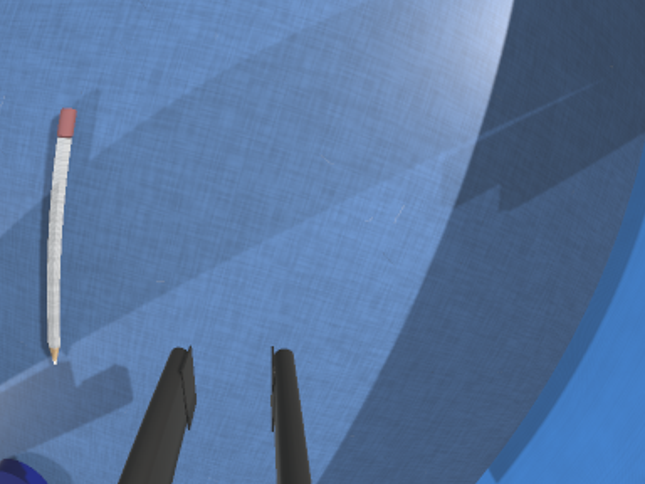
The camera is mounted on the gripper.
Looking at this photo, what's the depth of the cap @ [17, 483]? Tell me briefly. Roughly 174mm from the viewpoint.
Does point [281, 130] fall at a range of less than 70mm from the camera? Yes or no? no
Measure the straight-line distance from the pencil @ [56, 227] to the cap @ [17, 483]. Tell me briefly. Around 200mm.
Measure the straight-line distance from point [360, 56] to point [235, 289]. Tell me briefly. 121mm or so.
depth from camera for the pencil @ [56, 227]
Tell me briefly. I'd say 149mm.
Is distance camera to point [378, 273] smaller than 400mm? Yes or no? yes
